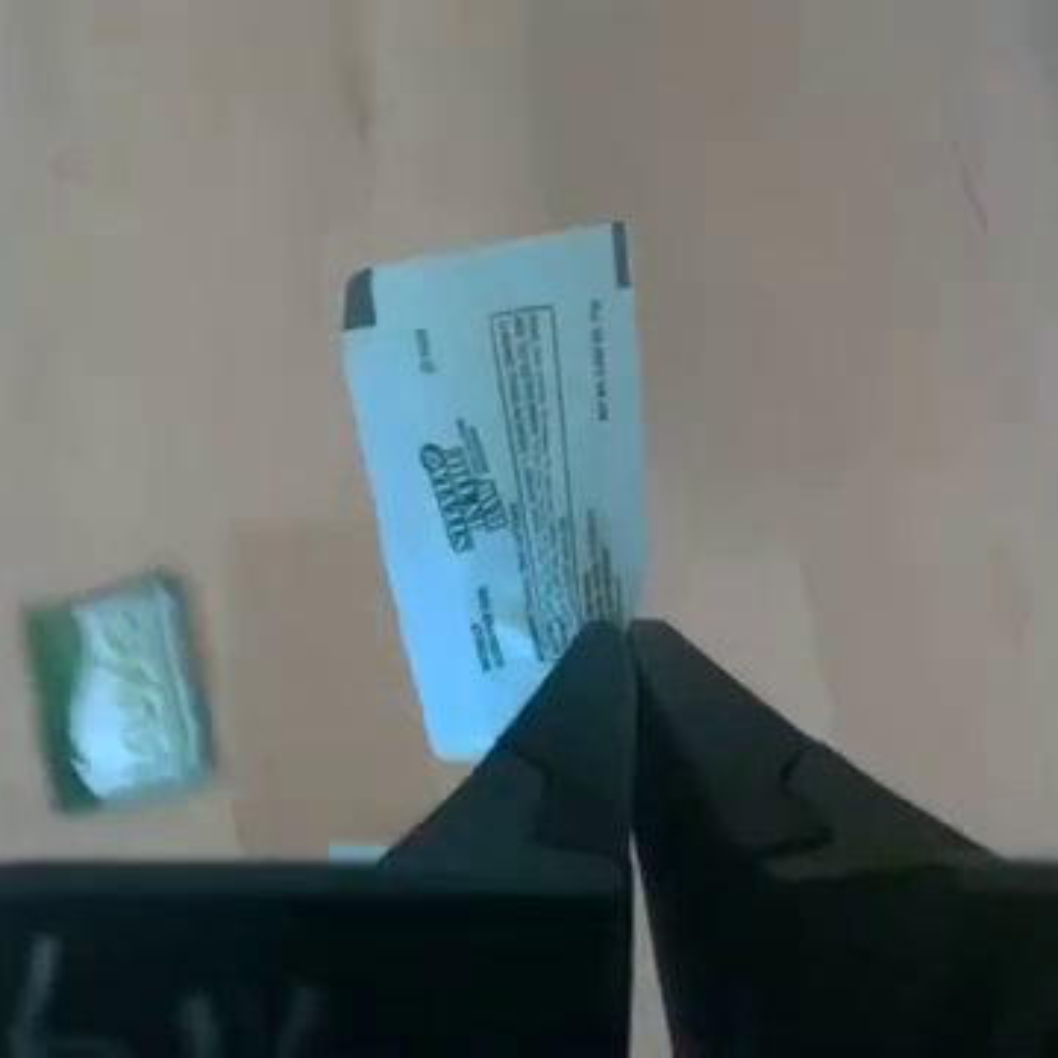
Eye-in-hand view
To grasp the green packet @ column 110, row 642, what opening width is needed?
The green packet @ column 110, row 642: about 3.8 centimetres.
